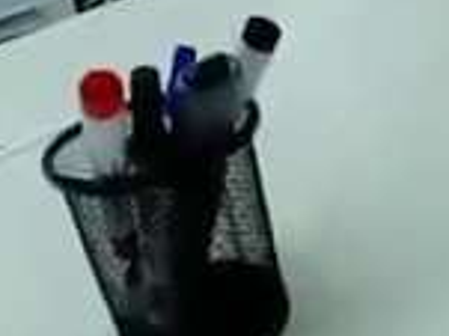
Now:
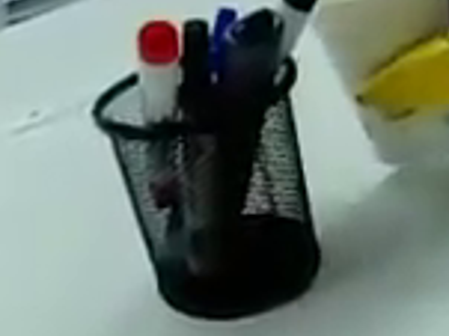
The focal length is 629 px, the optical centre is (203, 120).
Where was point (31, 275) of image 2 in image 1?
out of view
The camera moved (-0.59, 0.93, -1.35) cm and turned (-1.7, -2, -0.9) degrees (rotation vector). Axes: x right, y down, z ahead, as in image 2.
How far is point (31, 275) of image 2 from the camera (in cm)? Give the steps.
Match in image 1: out of view, so can't triangulate
Estimated depth ≈ 34.6 cm
